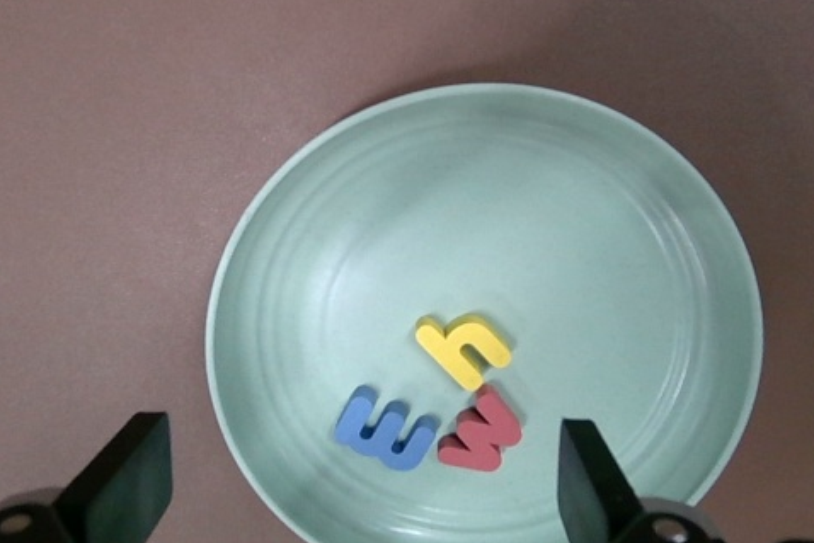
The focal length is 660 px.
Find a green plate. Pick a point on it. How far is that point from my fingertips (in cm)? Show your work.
Where the fingertips would meet: at (367, 450), depth ≈ 16.4 cm
Green plate: at (608, 211), depth ≈ 24.4 cm
Forward = object depth − fingertip depth = 24.4 − 16.4 = 8.0 cm
Right of the fingertips ≈ 8.4 cm
Down from the fingertips ≈ -5.8 cm
Distance = √(forward² + right² + down²) = √(8.0² + 8.4² + (-5.8)²) = 13.0 cm
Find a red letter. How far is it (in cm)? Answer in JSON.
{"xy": [479, 433], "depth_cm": 26.1}
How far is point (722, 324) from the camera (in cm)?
24.0
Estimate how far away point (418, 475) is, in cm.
27.1
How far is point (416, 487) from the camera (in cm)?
27.1
